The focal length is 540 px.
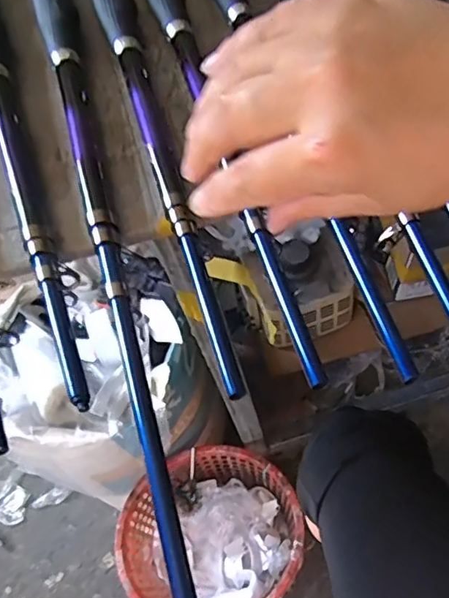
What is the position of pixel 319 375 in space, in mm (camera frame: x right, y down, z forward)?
(58, 49, 316)

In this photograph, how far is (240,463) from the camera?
0.88 m

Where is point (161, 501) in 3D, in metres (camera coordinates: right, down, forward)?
(-0.034, 0.114, 0.291)

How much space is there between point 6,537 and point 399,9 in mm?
1197

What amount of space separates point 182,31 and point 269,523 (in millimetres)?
690

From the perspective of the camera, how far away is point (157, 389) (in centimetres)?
78.7

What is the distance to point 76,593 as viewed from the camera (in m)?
1.02

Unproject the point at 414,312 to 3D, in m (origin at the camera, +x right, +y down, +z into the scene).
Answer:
(0.401, 0.037, 1.086)

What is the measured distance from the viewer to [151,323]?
848mm

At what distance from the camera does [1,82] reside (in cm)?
50.5

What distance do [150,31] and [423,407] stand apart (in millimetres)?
836

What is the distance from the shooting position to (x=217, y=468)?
911 mm

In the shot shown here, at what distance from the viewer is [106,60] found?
1.718 feet

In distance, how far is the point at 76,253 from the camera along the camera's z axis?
415mm

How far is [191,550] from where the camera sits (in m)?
0.85

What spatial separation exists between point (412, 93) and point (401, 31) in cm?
2.0
